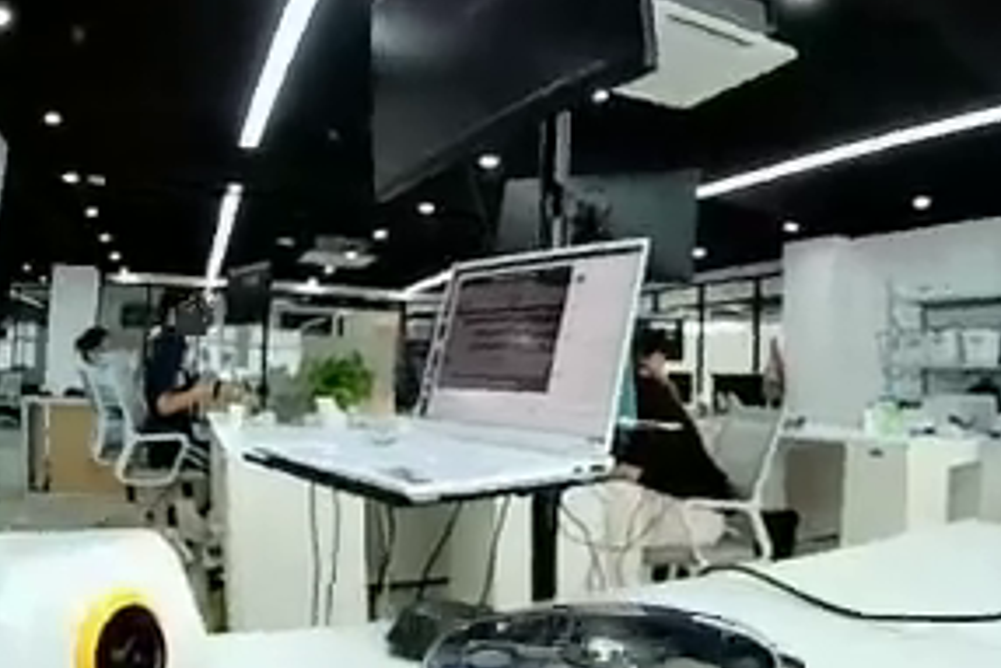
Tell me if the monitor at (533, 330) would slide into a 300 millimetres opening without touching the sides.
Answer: yes
